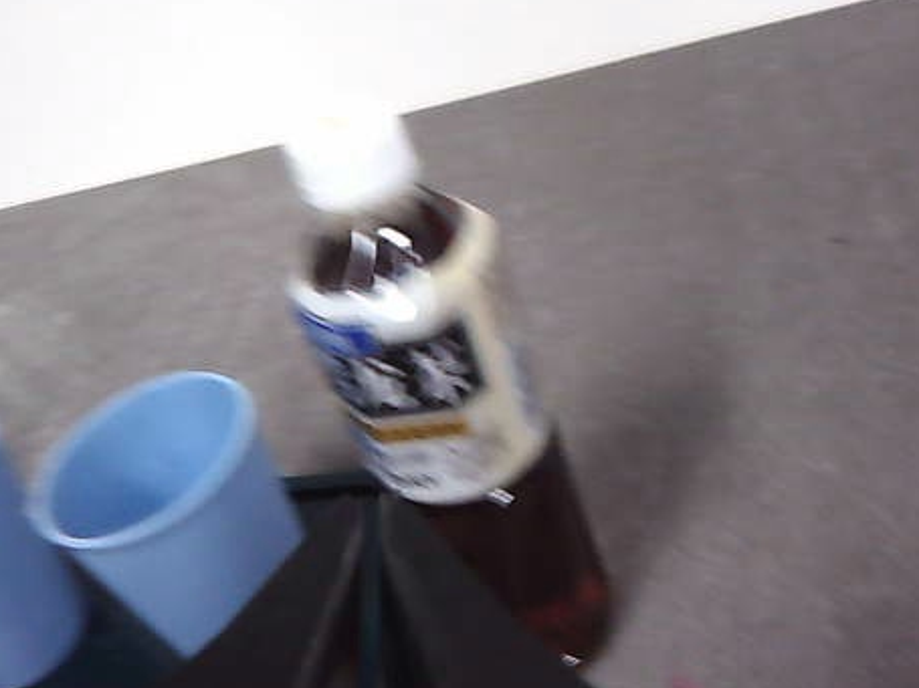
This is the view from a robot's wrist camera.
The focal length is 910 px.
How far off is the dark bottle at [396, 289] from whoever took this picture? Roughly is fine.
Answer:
Close to 9 inches.
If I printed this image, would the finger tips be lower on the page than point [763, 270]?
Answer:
Yes.
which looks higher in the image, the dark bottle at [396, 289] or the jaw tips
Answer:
In the image, the dark bottle at [396, 289] appears higher than the jaw tips.
